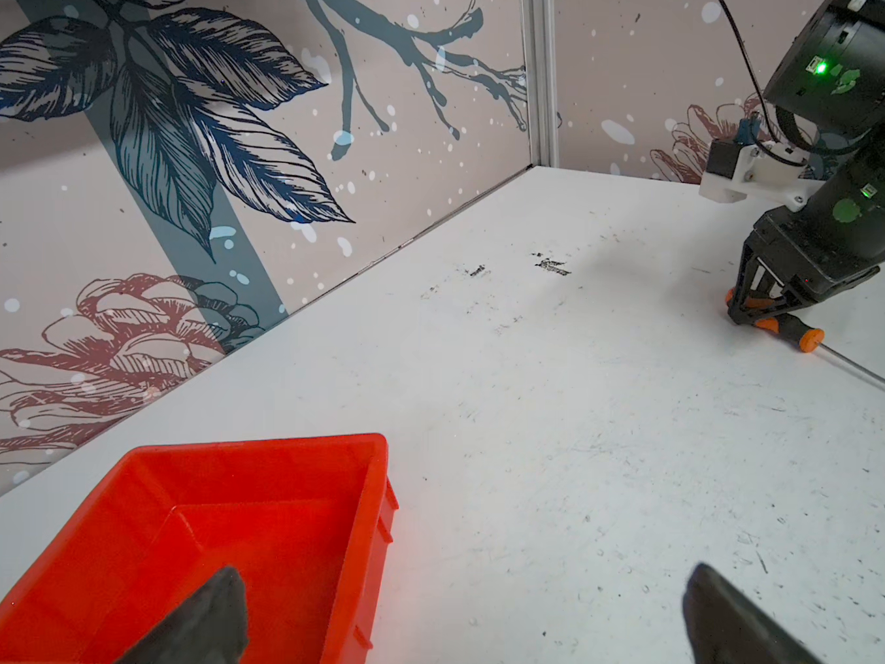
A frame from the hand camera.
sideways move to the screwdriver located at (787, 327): right 0.284 m
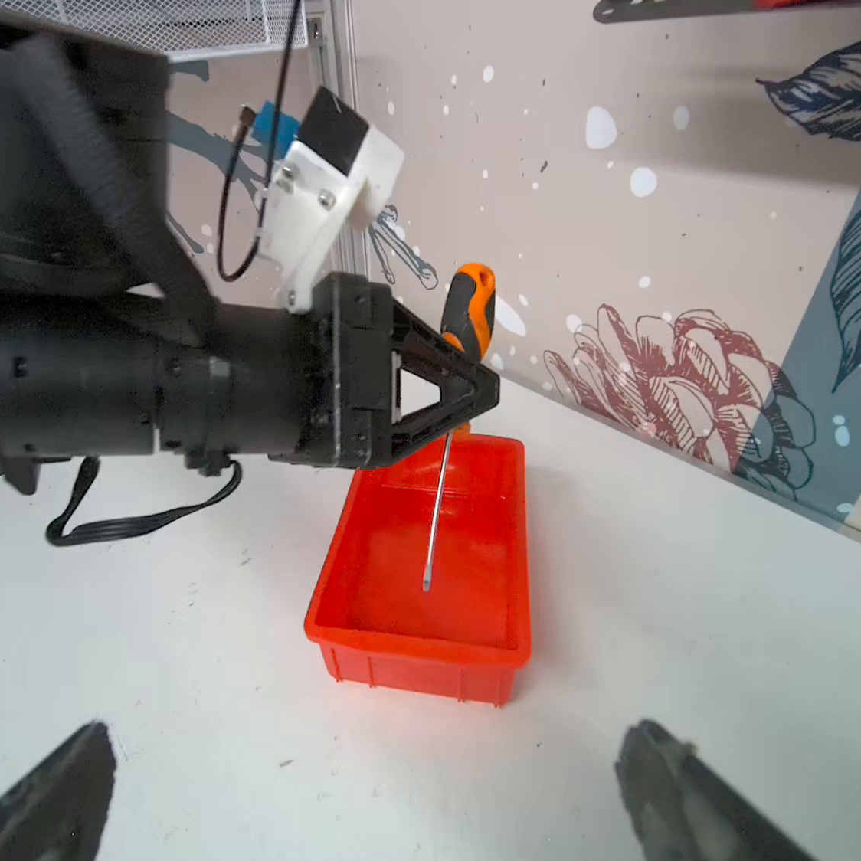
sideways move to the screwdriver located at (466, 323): right 0.049 m
